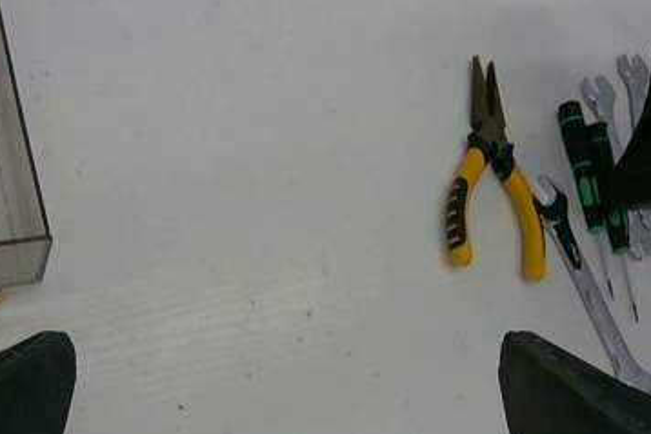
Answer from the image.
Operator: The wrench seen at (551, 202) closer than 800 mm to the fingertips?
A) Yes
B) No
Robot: A)
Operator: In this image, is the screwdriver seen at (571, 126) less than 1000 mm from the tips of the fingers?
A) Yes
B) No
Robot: A)
